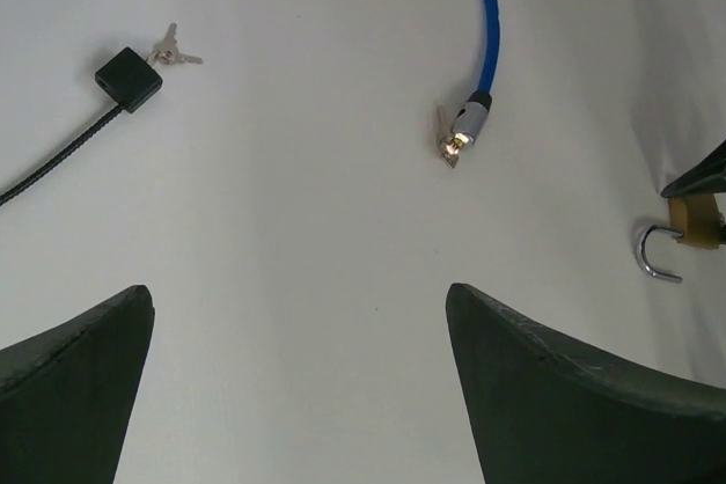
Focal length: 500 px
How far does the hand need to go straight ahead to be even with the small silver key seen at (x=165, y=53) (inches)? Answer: 10.1 inches
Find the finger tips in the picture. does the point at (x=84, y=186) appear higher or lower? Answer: Higher
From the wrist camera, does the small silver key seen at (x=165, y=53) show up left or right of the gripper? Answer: Left
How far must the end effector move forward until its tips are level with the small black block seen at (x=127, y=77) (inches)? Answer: 8.6 inches
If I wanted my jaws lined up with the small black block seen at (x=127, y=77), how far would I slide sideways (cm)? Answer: Left: 11.9 centimetres
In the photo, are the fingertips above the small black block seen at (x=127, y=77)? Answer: No
